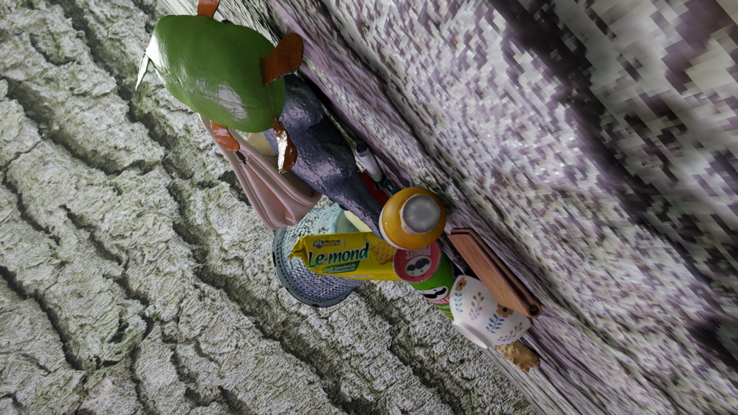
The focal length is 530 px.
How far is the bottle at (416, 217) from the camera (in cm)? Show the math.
Opposite edges: (379, 217), (446, 217)
Actual size parallel to the image plane ≈ 7.5 cm
Size in the image = 446 − 379 = 67 px
Distance = focal length × actual size ÷ size in the image = 530 × 7.5 ÷ 67 = 59.3 cm
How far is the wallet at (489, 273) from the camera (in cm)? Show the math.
Opposite edges: (452, 229), (532, 317)
Actual size parallel to the image plane ≈ 13.3 cm
Size in the image = √((532 − 452)² + (317 − 229)²) = 119 px
Distance = focal length × actual size ÷ size in the image = 530 × 13.3 ÷ 119 = 59.2 cm
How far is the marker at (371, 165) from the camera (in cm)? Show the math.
Opposite edges: (358, 143), (380, 183)
Actual size parallel to the image plane ≈ 6.3 cm
Size in the image = √((380 − 358)² + (183 − 143)²) = 46 px
Distance = focal length × actual size ÷ size in the image = 530 × 6.3 ÷ 46 = 72.6 cm
